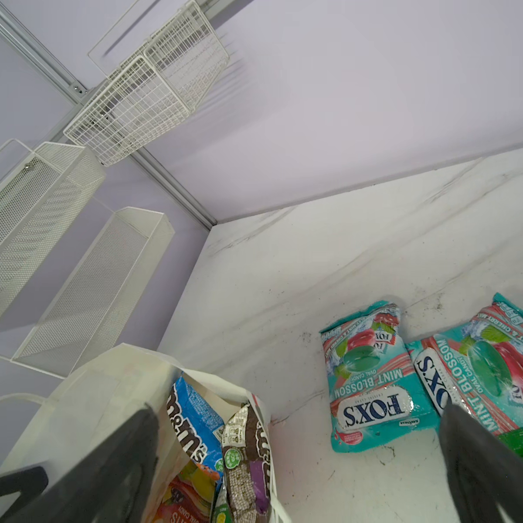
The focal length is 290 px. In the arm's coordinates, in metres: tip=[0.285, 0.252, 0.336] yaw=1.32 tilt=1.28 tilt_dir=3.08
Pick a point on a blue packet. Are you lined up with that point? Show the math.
Blue packet: pixel (196, 422)
Where the gripper would land, going straight down: (466, 503)
Error right in the picture ≈ -0.168 m
Error up in the picture ≈ 0.048 m
Picture right, in the arm's axes = (cos(yaw), sin(yaw)) = (cos(1.32), sin(1.32)) = (0.248, 0.969)
Picture up, in the arm's axes = (-sin(yaw), cos(yaw)) = (-0.969, 0.248)
Move = error right × picture right + error up × picture up = -0.168 × (0.248, 0.969) + 0.048 × (-0.969, 0.248) = (-0.088, -0.151) m
Goal = tip + move = (0.285, 0.252) + (-0.088, -0.151) = (0.197, 0.101) m
Length of the move = √((-0.088)² + (-0.151)²) = 0.175 m
Lined up (within 0.02 m)? 0.175 ≥ 0.02, so no
